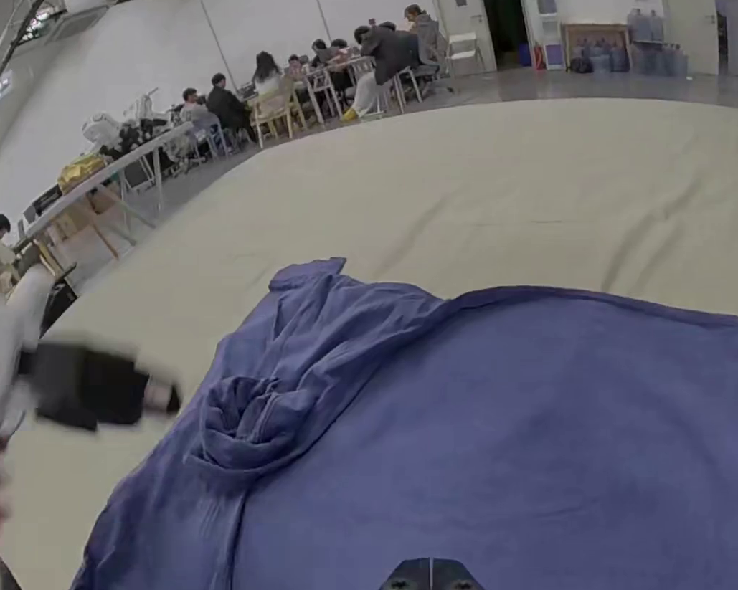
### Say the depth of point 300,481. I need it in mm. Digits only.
261

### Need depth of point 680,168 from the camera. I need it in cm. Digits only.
49.3

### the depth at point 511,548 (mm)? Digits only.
179

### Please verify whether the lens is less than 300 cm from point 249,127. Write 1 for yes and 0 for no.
0

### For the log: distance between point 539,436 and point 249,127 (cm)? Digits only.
623.8

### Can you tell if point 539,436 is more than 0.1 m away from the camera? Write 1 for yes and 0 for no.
1

